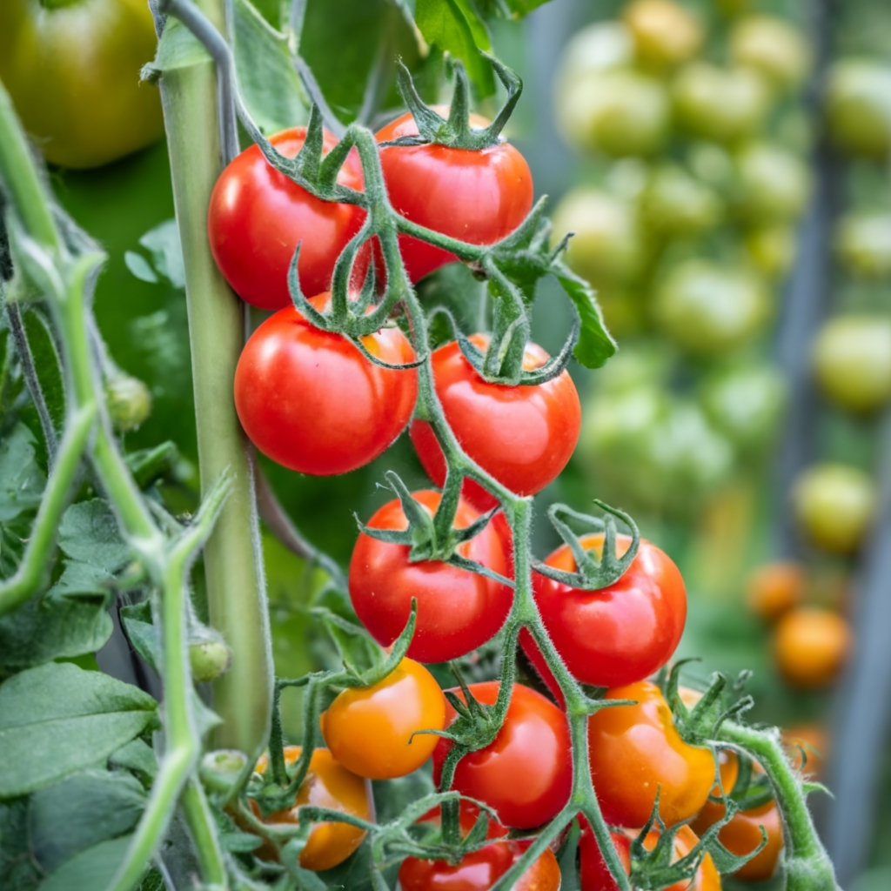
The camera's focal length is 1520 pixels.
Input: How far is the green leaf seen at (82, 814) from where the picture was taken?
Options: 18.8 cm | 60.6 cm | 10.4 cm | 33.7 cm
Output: 33.7 cm
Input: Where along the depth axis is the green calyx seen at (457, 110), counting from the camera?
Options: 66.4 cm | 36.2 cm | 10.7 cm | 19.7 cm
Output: 36.2 cm
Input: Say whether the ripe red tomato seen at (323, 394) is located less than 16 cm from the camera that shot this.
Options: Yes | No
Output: No
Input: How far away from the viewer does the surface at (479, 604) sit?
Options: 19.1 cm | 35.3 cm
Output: 35.3 cm
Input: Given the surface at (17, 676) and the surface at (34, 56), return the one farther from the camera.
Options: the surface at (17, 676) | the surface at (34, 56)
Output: the surface at (34, 56)
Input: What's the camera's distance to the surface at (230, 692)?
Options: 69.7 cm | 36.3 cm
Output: 36.3 cm
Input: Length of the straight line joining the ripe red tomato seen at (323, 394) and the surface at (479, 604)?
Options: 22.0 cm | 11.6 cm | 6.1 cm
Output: 6.1 cm
